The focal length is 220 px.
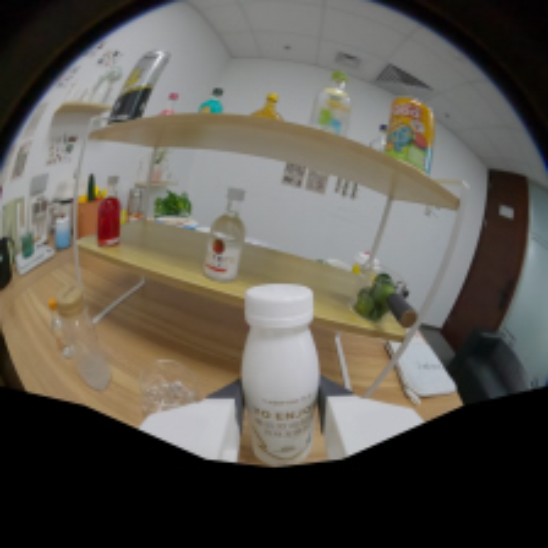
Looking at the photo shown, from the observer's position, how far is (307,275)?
1.028 ft

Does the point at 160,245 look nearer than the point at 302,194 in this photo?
Yes

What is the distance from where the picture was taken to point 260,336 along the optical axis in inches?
3.91

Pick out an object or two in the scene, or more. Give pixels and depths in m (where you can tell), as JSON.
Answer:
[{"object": "red bottle", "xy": [108, 221], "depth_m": 0.214}, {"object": "red label", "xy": [221, 248], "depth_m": 0.209}, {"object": "white milk bottle", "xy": [280, 380], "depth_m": 0.094}, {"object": "dark green bottle", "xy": [382, 297], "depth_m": 0.208}, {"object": "tall can", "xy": [138, 86]}, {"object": "counter", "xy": [172, 348], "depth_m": 0.312}]

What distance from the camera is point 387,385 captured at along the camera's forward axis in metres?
0.338

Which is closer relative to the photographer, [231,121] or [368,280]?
[231,121]

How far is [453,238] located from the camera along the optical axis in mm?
159

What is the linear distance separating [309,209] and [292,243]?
14.62 inches

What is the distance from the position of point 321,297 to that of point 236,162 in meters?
1.943

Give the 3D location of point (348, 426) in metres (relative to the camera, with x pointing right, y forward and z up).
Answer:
(0.029, 0.063, -0.058)

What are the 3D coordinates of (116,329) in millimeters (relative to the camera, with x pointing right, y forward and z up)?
(-283, 297, -96)

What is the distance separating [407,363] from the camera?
37.8 centimetres

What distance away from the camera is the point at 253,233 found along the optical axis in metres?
2.048

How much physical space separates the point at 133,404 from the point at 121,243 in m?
0.227

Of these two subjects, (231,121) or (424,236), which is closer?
(231,121)

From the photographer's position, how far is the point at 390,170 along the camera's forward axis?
159 mm

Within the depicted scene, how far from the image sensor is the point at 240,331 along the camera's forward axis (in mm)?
406

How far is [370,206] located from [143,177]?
1980mm
